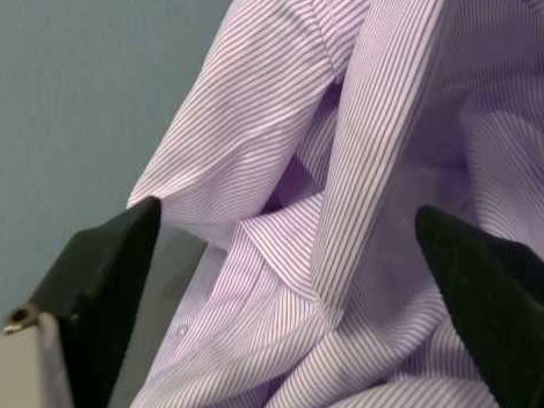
**What's the depth to the surface at [114, 14]?
[A] 0.395 meters [B] 0.140 meters [C] 0.235 meters [D] 0.664 meters**
A

**How far back from the lens is the surface at [161, 30]?
[A] 1.752 meters [B] 0.413 meters [C] 0.851 meters**
B

**Guess how far the surface at [140, 57] is from the lens.
[A] 1.174 meters [B] 1.979 meters [C] 0.697 meters [D] 0.413 meters**
D

